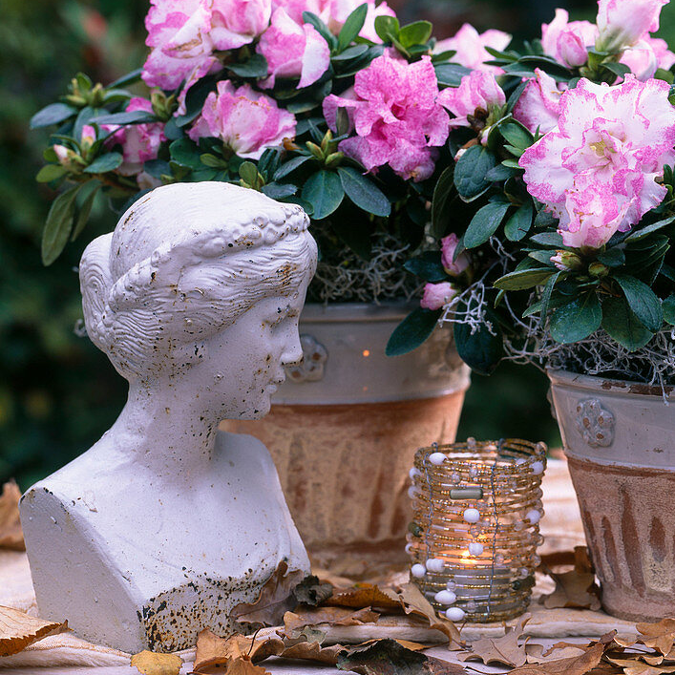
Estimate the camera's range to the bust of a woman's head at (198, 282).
about 81.8 cm
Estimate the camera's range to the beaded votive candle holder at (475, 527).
about 88.0 cm
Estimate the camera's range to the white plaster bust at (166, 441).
about 86.1 cm
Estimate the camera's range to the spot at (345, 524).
about 98.5 cm
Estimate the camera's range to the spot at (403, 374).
about 97.4 cm
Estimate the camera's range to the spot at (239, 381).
about 85.6 cm
